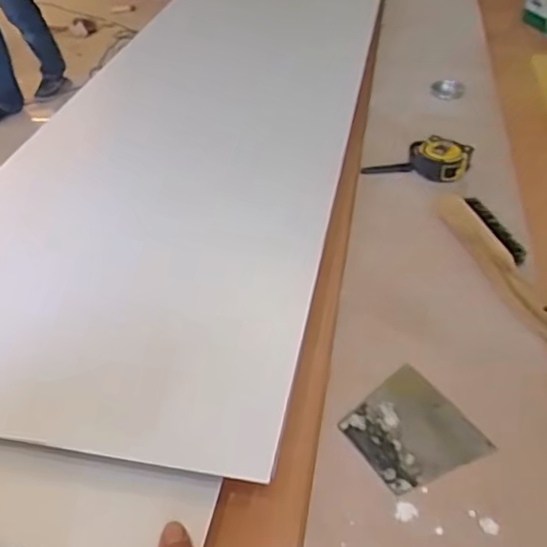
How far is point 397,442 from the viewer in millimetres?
489

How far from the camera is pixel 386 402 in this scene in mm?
521

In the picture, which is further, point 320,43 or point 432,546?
point 320,43

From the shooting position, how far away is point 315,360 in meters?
0.559

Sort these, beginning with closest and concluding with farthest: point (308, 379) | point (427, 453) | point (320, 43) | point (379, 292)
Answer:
point (427, 453), point (308, 379), point (379, 292), point (320, 43)

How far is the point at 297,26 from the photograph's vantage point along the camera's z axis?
4.413ft

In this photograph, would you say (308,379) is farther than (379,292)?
No

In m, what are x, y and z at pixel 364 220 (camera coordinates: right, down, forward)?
(0.119, -0.068, 0.742)

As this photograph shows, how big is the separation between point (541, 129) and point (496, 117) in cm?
24.0

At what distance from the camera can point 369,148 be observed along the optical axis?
0.990 meters

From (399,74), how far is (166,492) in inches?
32.94

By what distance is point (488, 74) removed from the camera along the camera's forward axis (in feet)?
3.301

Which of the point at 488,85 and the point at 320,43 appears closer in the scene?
the point at 488,85

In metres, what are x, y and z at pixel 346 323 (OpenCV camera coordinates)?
(0.077, 0.052, 0.600)

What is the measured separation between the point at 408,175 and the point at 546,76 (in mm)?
510

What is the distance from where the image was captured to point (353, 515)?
0.445 metres

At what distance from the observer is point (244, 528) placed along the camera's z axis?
457mm

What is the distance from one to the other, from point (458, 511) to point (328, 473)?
10.4cm

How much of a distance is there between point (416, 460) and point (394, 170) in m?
0.446

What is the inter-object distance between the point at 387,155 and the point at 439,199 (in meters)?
0.261

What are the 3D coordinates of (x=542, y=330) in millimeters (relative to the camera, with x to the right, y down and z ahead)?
(262, 56, 555)

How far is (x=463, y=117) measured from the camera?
96.5 centimetres

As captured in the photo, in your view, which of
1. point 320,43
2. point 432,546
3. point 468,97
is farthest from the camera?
point 320,43
